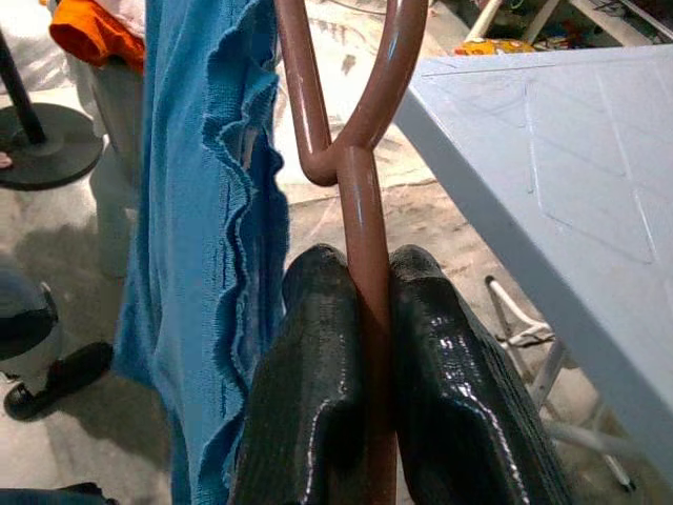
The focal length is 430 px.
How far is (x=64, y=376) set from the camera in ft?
2.748

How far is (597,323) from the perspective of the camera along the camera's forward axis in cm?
29.9

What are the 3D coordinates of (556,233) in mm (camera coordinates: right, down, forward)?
(180, -13, 343)

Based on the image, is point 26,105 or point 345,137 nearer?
point 345,137

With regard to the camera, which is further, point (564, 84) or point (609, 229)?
point (564, 84)

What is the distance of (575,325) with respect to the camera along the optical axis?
313 mm

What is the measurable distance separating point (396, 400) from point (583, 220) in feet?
1.179

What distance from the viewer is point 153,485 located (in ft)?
2.630

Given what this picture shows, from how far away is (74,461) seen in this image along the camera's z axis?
795 millimetres

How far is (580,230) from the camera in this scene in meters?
0.353

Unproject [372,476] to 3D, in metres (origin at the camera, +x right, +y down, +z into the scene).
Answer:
(0.006, 0.038, 0.071)

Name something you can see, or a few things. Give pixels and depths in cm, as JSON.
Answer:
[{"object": "pink bar", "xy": [358, 200], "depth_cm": 8.4}]

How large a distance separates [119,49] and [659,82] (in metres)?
0.722

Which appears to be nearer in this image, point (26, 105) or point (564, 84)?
point (564, 84)

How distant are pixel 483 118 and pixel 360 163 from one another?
0.372 metres

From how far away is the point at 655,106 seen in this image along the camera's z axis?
0.540 m

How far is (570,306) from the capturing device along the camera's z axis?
1.028 feet

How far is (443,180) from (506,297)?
0.897m
